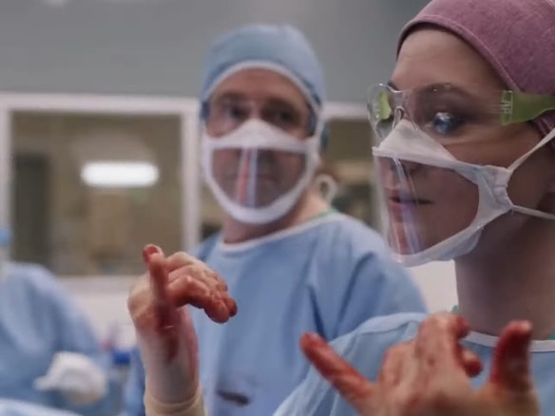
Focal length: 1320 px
Q: i need the depth for the clear safety goggles located at column 462, row 110
Answer in a sentence.
A: In camera coordinates, the clear safety goggles located at column 462, row 110 have a depth of 1113 mm.
Q: I want to know how far the blue surgical cap located at column 268, row 52 is from the camera. Answer in a sentence.
A: From the viewpoint of this photo, the blue surgical cap located at column 268, row 52 is 1726 mm away.
Q: For this image, determine the depth of the point at column 471, row 240. Answer in a sentence.
A: The point at column 471, row 240 has a depth from the camera of 1126 mm.
Q: Tell me the distance from the viewpoint to the point at column 551, row 4. Answer in a sentence.
A: The depth at the point at column 551, row 4 is 1133 mm.
Q: Determine the distance from the point at column 471, row 240 to the blue surgical cap located at column 268, row 52. Answer in a sentence.
A: In the real scene, the point at column 471, row 240 and the blue surgical cap located at column 268, row 52 are separated by 679 mm, point to point.
Q: How far away from the viewer does the point at column 443, row 342 sit? Answer in a sentence.
A: Looking through the camera, the point at column 443, row 342 is about 908 mm away.
Q: The point at column 519, row 343 — depth? Answer in a sentence.
A: From the look of it, the point at column 519, row 343 is 874 mm from the camera.
